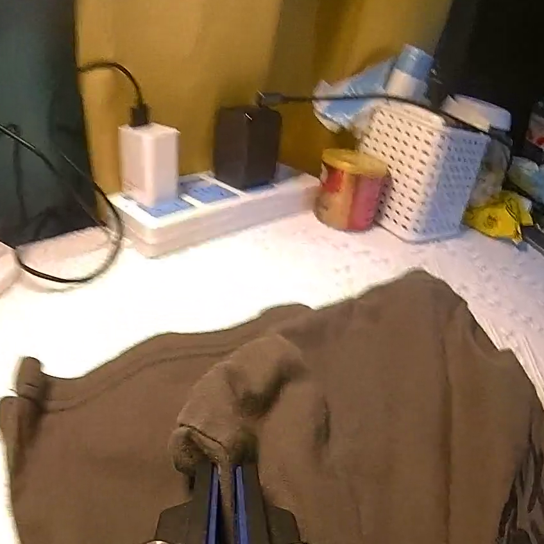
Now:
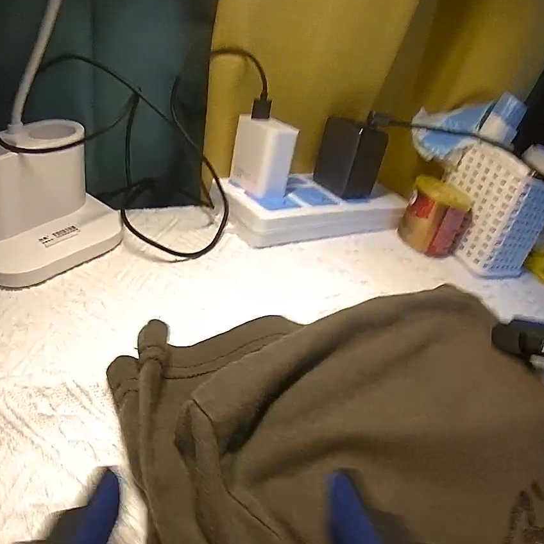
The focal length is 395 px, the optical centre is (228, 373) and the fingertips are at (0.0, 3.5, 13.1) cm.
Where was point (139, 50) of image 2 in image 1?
[10, 85]
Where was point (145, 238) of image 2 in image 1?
[36, 272]
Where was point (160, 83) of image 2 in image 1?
[36, 112]
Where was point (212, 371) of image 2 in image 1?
[91, 398]
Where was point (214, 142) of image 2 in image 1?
[99, 159]
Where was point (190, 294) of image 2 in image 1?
[87, 319]
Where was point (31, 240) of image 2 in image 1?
out of view
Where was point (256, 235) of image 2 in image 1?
[148, 246]
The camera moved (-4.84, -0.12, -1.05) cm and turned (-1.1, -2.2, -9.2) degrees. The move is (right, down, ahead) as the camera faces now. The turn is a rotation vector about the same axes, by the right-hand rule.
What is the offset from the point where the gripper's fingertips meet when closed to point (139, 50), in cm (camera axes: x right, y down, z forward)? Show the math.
In image 1: (10, 85)
Lens distortion: too large to triangulate
Depth by eye ≈ 19.3 cm
Right of the camera ≈ -5.9 cm
Down from the camera ≈ -21.5 cm
From the fingertips = (right, down, depth) - fingertips = (-5.9, -21.5, 19.3) - (0.0, 3.5, 13.1) = (-5.9, -25.0, 6.2) cm
Would the fingertips close on that exact spot? no
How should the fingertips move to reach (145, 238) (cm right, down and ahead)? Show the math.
In image 1: (36, 272)
Lens distortion: too large to triangulate
Depth by eye ≈ 23.4 cm
Right of the camera ≈ -5.2 cm
Down from the camera ≈ -8.4 cm
From the fingertips = (right, down, depth) - fingertips = (-5.2, -8.4, 23.4) - (0.0, 3.5, 13.1) = (-5.2, -11.9, 10.3) cm
Would the fingertips close on that exact spot? no
